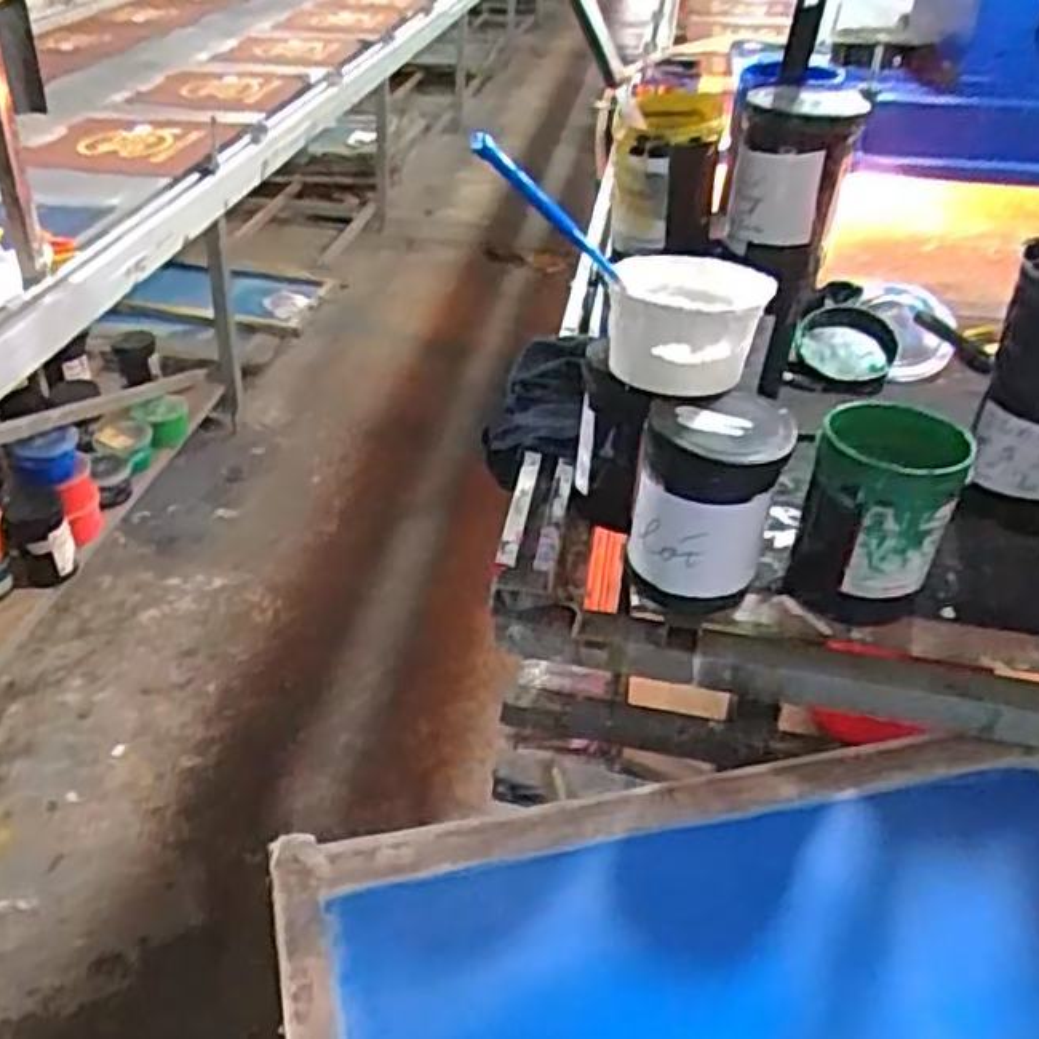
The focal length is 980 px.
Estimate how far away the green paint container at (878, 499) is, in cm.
79.0
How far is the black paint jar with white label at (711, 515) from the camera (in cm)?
81.5
